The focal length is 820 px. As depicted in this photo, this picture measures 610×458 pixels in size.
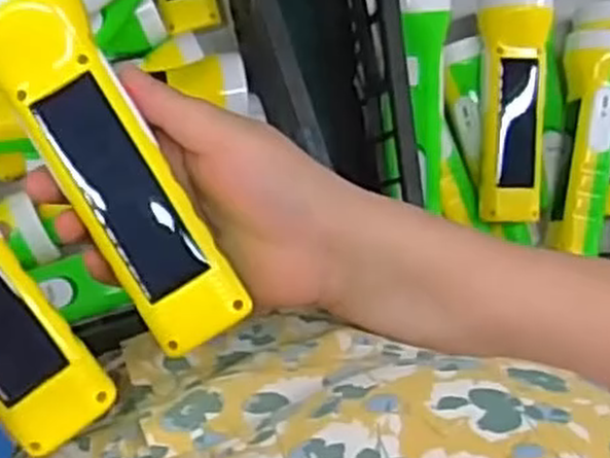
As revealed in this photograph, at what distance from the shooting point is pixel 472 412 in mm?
255

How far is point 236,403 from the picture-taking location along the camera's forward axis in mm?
316

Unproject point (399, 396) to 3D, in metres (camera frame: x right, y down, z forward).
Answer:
(0.031, 0.055, 0.266)

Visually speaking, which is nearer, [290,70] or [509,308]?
[509,308]

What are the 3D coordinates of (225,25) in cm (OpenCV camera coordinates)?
(-6.0, -15.3, 61.7)

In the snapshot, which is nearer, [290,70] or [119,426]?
[119,426]

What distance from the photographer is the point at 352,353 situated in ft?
1.172

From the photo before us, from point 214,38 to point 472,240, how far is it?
1.109 ft

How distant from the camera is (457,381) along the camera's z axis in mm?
269

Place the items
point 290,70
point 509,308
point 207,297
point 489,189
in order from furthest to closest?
1. point 489,189
2. point 290,70
3. point 509,308
4. point 207,297

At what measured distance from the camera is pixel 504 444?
0.798ft

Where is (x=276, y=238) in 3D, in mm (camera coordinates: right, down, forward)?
(-12, 4, 346)

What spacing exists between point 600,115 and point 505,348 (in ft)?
1.048

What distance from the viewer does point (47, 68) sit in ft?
1.060

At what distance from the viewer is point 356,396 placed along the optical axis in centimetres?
27.6

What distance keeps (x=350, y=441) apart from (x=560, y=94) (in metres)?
0.482

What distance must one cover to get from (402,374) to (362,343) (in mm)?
83

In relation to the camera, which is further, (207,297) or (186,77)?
(186,77)

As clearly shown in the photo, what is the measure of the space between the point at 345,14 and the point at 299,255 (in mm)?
351

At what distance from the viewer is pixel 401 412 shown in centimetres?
26.0

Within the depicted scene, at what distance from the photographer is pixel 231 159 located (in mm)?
340

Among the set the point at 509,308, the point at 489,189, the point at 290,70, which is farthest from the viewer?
the point at 489,189
